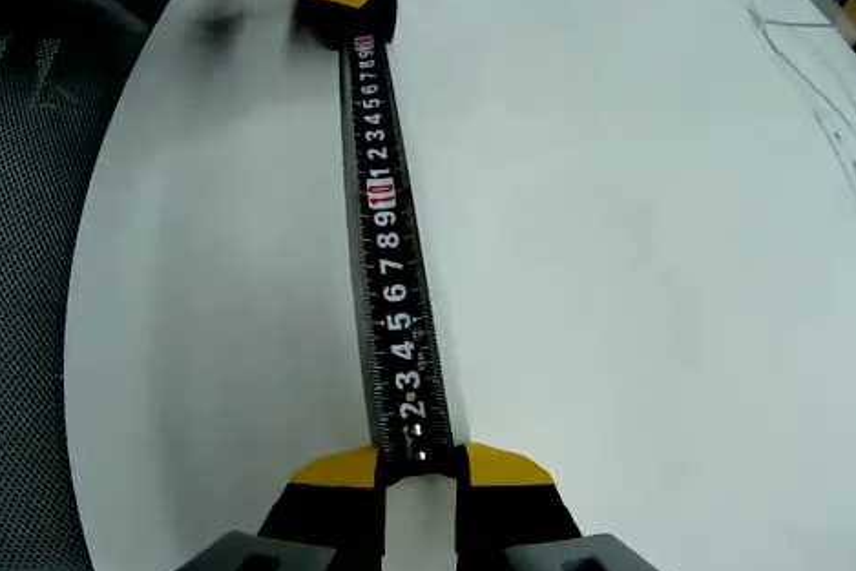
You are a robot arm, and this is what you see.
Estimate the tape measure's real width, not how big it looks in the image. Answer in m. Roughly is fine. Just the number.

0.02

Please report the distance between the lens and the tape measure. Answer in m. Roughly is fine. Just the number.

0.11

